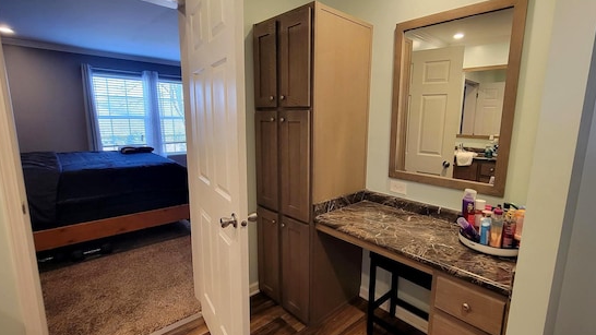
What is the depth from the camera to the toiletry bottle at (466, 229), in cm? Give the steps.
Edges: (456, 220), (479, 242)
Physical span across the view ≈ 15.1 cm
Apparent span = √((479 − 456)² + (242 − 220)²) = 32 px
Focal length ≈ 290 px
Distance from the camera = focal length × physical span / apparent span = 290 × 15.1 / 32 = 136.8 cm
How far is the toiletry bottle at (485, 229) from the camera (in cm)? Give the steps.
Edges: (485, 216), (483, 244)
Physical span across the view ≈ 13.1 cm
Apparent span = √((485 − 483)² + (244 − 216)²) = 28 px
Distance from the camera = focal length × physical span / apparent span = 290 × 13.1 / 28 = 135.7 cm
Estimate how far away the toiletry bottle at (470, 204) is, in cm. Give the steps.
Edges: (471, 188), (469, 223)
Physical span across the view ≈ 17.6 cm
Apparent span = √((471 − 469)² + (223 − 188)²) = 35 px
Distance from the camera = focal length × physical span / apparent span = 290 × 17.6 / 35 = 145.8 cm
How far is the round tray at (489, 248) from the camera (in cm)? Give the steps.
Edges: (458, 239), (517, 255)
Physical span across the view ≈ 27.5 cm
Apparent span = √((517 − 458)² + (255 − 239)²) = 61 px
Distance from the camera = focal length × physical span / apparent span = 290 × 27.5 / 61 = 130.7 cm
